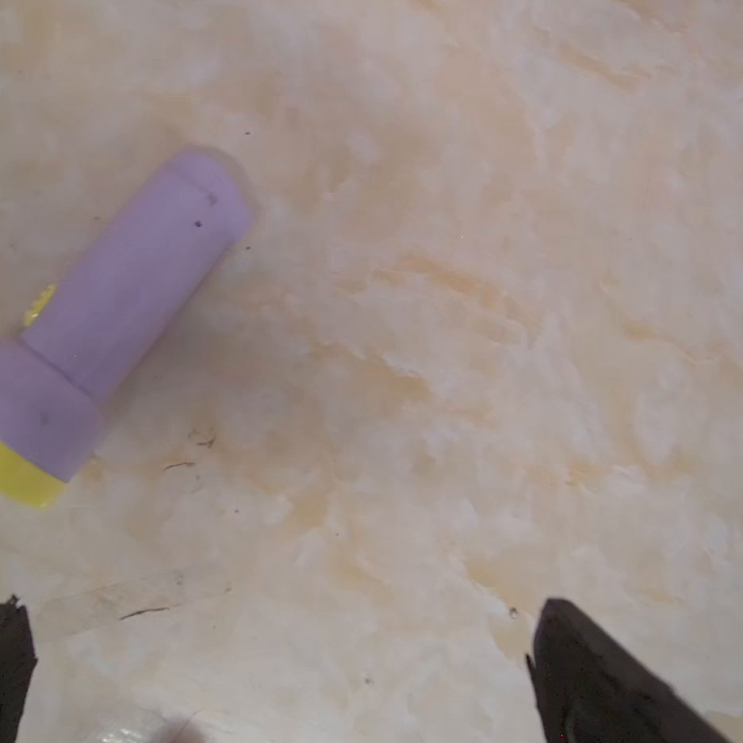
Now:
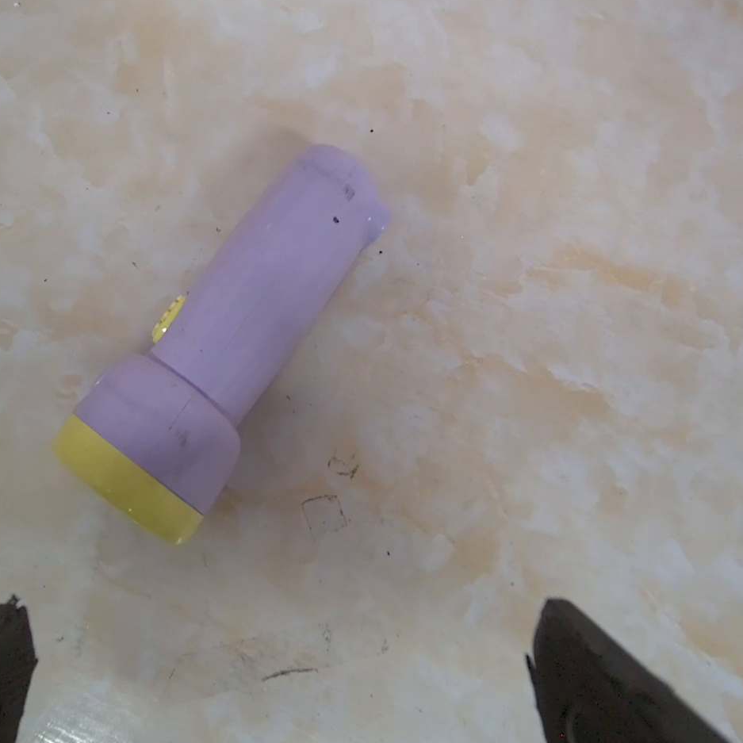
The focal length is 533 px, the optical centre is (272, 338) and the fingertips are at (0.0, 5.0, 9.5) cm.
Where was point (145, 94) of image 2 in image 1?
[28, 76]
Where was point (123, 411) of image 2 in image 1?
out of view
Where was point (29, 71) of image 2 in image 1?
out of view
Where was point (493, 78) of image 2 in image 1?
[360, 94]
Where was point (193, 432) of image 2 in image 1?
[58, 414]
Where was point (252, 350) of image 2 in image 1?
[115, 342]
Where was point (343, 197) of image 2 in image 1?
[206, 204]
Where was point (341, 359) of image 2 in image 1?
[206, 343]
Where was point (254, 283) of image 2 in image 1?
[118, 280]
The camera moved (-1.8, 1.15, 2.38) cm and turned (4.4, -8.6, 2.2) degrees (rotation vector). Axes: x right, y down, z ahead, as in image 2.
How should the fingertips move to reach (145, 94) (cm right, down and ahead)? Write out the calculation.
In image 1: (28, 76)
Lens distortion: small
With the camera's turn undone = (28, 76) rotated by (-4.4, 8.6, -2.2) degrees = (117, 145)
Parallax in y = 145 − 94 = 51 px
Pixels from centre = 145 − 338 = -193 px
Depth = (focal length × move down − pixels from centre × move ahead) ÷ parallax = (533 × 1.15 − (-193) × 2.38) ÷ 51 = (612.95 − (-459.34)) ÷ 51 = 1072.29 ÷ 51 = 21.0 cm
Right of the camera ≈ -5.0 cm
Down from the camera ≈ -9.0 cm
Offset = (right, down, depth) − fingertips = (-5.0, -9.0, 21.0) − (0.0, 5.0, 9.5) = (-5.0, -14.0, 11.5) cm
Between the fingers? no
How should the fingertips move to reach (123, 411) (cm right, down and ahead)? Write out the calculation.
In image 1: out of view, so can't triangulate
Depth by eye ≈ 13.3 cm
Right of the camera = (x − centre x) × depth ÷ focal length = (123 − 272) × 13.3 ÷ 533 = -3.7 cm
Down from the camera = (y − centre y) × depth ÷ focal length = (411 − 338) × 13.3 ÷ 533 = 1.8 cm
Offset = (right, down, depth) − fingertips = (-3.7, 1.8, 13.3) − (0.0, 5.0, 9.5) = (-3.7, -3.2, 3.8) cm
Between the fingers? no
